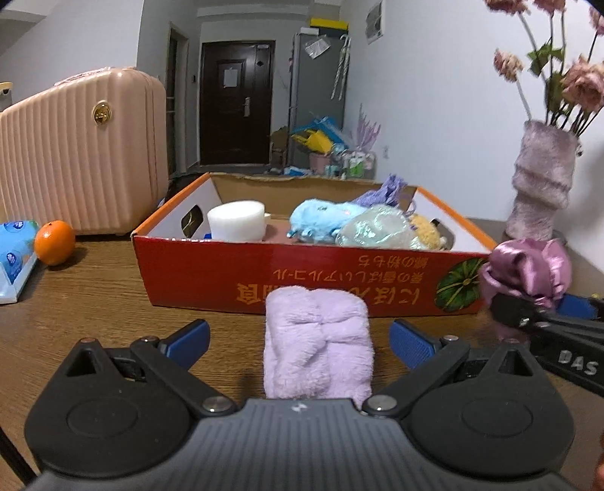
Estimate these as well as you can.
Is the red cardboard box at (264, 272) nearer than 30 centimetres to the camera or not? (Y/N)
Y
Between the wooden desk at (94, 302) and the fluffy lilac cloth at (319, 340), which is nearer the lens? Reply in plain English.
Should be the fluffy lilac cloth.
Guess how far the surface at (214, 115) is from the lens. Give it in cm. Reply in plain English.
Looks like 398.6 centimetres.
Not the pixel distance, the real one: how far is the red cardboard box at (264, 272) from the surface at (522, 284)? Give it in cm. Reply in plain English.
About 17.8 centimetres apart.
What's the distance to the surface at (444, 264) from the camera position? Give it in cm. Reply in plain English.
Roughly 20.9 centimetres from the viewpoint.
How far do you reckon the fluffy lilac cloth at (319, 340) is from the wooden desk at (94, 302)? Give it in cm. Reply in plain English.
It's about 23.0 centimetres.
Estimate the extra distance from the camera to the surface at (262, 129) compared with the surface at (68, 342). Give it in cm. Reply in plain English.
403.9 centimetres farther.
